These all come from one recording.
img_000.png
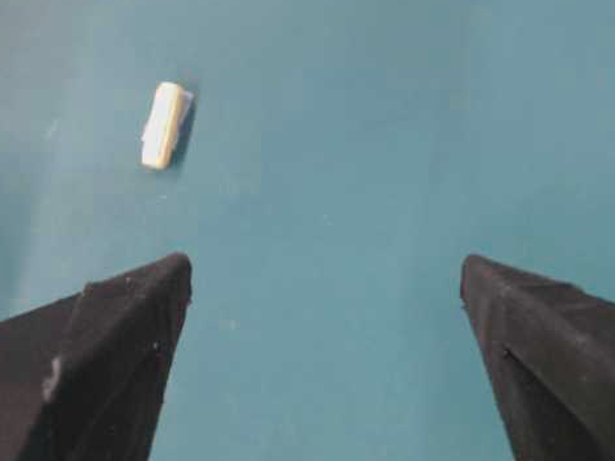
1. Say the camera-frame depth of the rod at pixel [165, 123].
9.3in.
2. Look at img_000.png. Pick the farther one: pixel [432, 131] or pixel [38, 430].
I'd go with pixel [432, 131].
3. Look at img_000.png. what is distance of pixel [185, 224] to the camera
The depth is 9.4in.
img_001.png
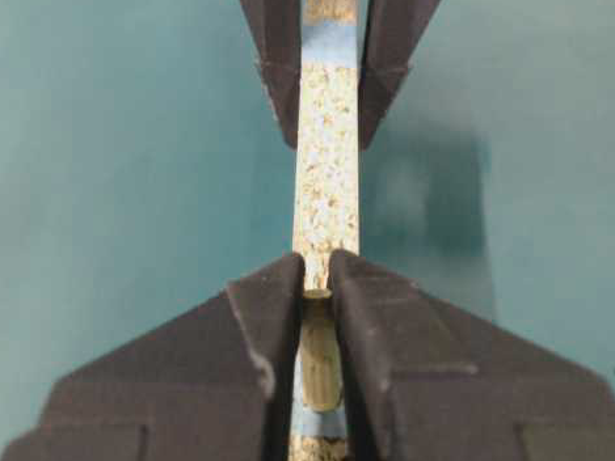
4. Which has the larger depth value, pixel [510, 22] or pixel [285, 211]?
Pixel [510, 22] is the farther one.
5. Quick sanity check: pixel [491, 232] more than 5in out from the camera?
Yes
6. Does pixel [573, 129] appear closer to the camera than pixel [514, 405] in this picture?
No
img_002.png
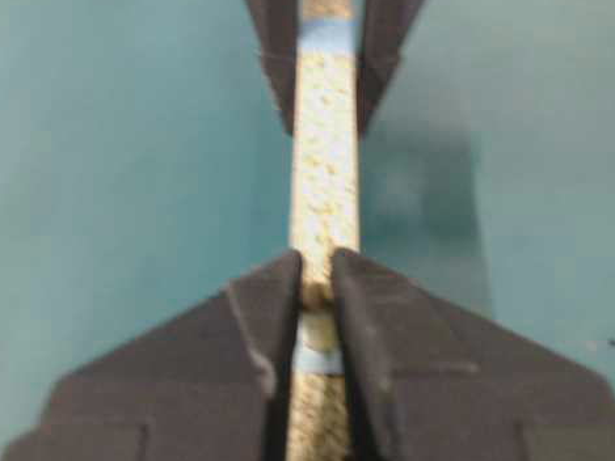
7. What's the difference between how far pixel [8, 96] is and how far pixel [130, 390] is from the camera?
That's about 7.1in.
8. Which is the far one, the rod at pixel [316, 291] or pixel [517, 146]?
My answer is pixel [517, 146].
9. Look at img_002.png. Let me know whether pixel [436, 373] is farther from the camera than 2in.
Yes
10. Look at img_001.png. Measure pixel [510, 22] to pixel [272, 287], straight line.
Best guess: 9.3in.
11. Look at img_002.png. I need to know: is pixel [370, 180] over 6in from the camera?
Yes
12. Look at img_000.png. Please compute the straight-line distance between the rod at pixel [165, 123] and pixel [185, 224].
Close to 1.1in.
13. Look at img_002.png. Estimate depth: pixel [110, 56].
10.9in.
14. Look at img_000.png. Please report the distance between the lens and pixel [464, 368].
It's roughly 9.3in from the lens.
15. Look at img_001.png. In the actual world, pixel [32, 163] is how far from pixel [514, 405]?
Somewhere around 9.3in.
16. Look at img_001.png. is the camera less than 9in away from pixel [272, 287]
Yes
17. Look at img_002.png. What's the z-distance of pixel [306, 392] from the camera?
Roughly 5.3in from the viewpoint.
